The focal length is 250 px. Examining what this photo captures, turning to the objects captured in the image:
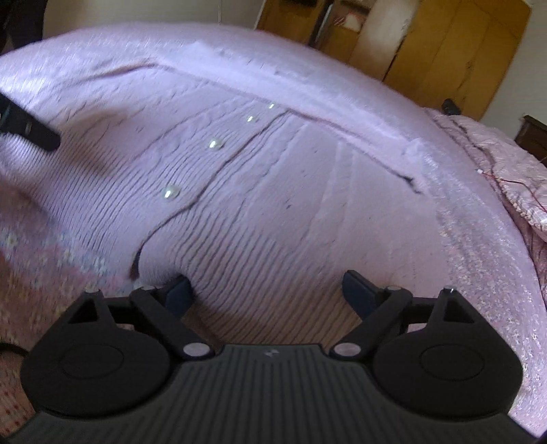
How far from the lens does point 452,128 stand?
101.0 cm

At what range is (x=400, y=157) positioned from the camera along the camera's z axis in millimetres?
327

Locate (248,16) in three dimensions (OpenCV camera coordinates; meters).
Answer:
(-0.361, -2.704, 2.649)

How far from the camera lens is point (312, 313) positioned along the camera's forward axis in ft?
0.447

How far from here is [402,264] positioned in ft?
0.599

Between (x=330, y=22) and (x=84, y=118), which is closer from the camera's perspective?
(x=84, y=118)

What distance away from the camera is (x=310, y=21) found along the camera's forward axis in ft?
8.320

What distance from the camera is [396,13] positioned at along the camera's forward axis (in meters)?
1.827

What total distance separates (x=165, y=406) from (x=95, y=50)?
602 mm

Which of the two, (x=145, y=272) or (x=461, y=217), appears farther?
(x=461, y=217)

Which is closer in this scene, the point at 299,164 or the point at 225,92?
the point at 299,164

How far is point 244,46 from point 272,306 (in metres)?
0.769

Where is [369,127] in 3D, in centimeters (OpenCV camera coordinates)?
(15.3, -14.4, 37.8)

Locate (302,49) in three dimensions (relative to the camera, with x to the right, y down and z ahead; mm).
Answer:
(143, -876, 1123)

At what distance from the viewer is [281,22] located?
9.069 feet

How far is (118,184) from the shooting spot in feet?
0.480

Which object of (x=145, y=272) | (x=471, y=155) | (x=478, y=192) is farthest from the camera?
(x=471, y=155)

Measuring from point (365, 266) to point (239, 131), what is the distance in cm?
16.5

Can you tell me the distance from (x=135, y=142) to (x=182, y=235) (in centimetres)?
10.0

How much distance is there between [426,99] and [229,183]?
116.69 inches

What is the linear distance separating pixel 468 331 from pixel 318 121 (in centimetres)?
31.8

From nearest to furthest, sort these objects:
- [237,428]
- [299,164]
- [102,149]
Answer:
[237,428] → [102,149] → [299,164]

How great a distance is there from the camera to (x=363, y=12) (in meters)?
2.148
